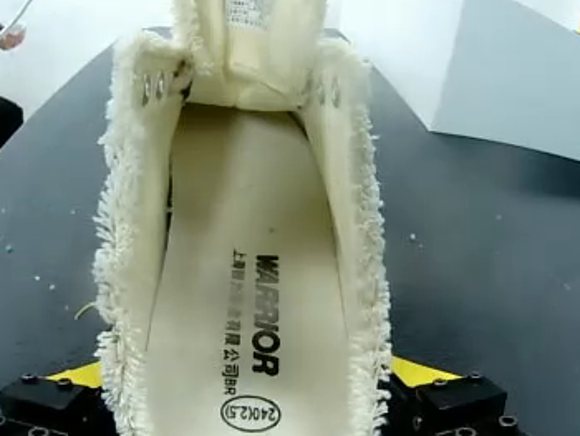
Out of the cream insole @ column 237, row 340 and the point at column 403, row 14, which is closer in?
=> the cream insole @ column 237, row 340
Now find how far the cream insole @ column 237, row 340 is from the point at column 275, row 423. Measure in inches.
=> 1.1 inches
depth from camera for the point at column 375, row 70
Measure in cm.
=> 39.6 centimeters
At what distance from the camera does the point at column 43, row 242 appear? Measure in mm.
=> 156 millimeters
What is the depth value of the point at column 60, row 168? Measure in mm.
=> 206 millimeters
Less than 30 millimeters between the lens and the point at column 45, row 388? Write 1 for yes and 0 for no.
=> 0
